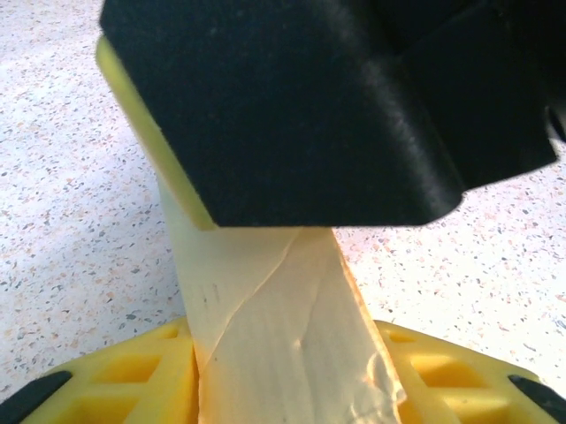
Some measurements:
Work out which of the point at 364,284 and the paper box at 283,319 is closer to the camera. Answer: paper box at 283,319
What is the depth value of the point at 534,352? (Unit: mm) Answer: 179
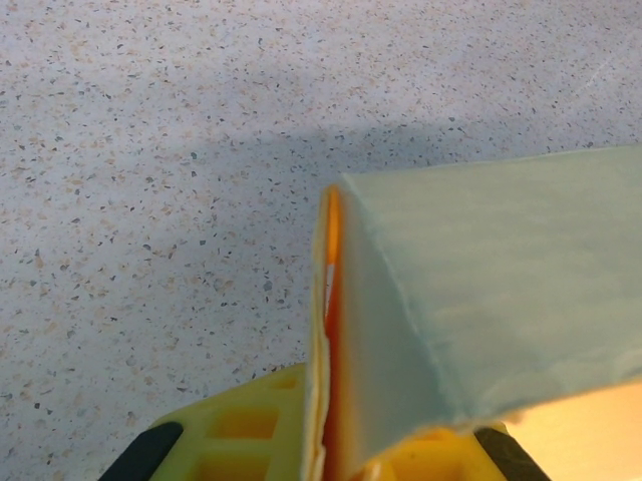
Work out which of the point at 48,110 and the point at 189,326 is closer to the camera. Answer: point at 189,326
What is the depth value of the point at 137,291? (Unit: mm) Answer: 178
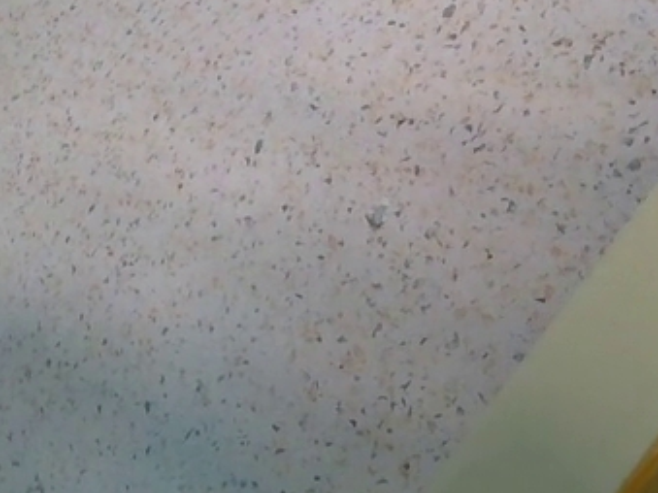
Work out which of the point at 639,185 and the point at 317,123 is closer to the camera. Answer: point at 639,185
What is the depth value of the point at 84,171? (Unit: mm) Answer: 351
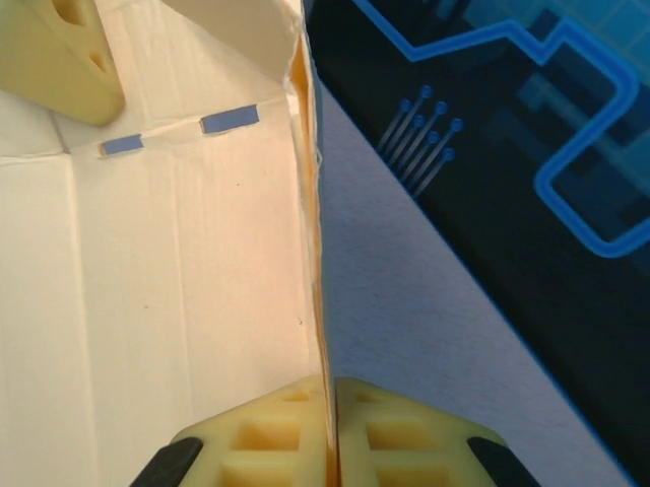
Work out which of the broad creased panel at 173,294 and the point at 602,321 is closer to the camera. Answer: broad creased panel at 173,294
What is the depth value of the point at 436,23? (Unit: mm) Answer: 556
